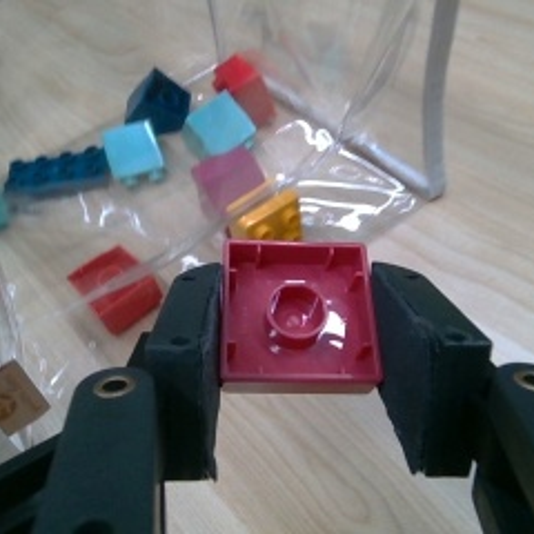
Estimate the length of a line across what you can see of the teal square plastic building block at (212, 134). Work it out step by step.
Physical size ≈ 3.8 cm
Endpoints: (192, 148), (245, 112)
Size in the image = sqrt((245 - 192)^2 + (148 - 112)^2) = 64 px
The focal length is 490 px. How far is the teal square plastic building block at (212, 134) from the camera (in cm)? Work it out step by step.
Depth = focal length * physical size / size in the image = 490 * 3.8 / 64 = 29.1 cm
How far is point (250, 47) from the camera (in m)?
0.374
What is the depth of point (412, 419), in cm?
7.9
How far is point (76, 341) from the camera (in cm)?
23.6
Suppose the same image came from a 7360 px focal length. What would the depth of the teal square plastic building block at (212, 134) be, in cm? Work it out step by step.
Depth = focal length * physical size / size in the image = 7360 * 3.8 / 64 = 437.0 cm
